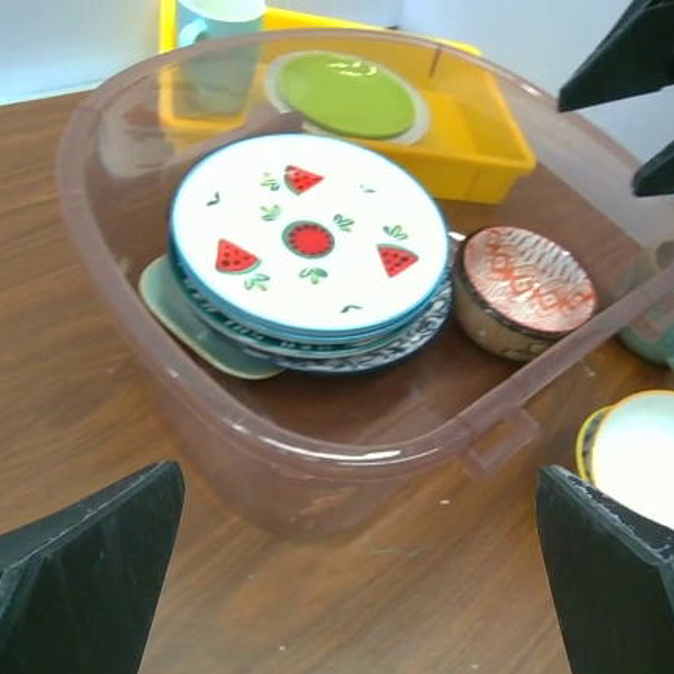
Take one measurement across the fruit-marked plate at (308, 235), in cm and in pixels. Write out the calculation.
Physical size ~ 20.5 cm
Opposite edges: (170, 215), (447, 257)
Size in the image = sqrt((447 - 170)**2 + (257 - 215)**2) = 280 px
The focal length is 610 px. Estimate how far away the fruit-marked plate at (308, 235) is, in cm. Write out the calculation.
Distance = focal length * physical size / size in the image = 610 * 20.5 / 280 = 44.7 cm
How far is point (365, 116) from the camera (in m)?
0.629
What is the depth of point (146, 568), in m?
0.125
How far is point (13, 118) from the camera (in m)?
0.554
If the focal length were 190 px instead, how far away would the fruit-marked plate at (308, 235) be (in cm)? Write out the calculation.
Distance = focal length * physical size / size in the image = 190 * 20.5 / 280 = 13.9 cm
